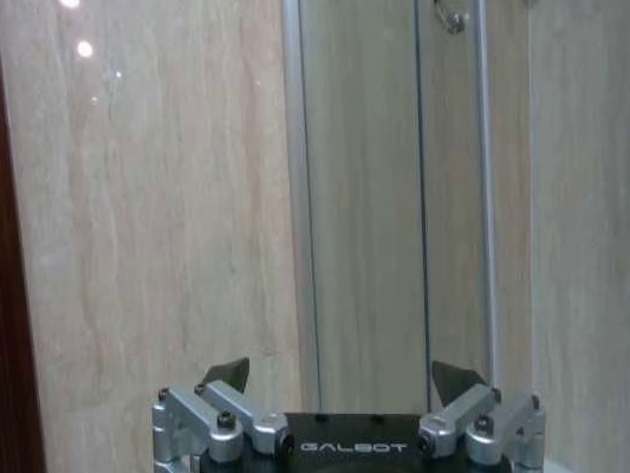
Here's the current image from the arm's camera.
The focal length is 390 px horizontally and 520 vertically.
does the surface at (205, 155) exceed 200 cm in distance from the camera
No
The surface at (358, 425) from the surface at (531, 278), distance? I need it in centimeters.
133.1
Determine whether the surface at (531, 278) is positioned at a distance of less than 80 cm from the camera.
No
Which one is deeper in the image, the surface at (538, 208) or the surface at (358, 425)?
surface at (538, 208)
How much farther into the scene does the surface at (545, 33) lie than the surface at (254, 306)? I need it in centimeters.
35.0
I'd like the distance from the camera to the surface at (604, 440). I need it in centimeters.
109.5
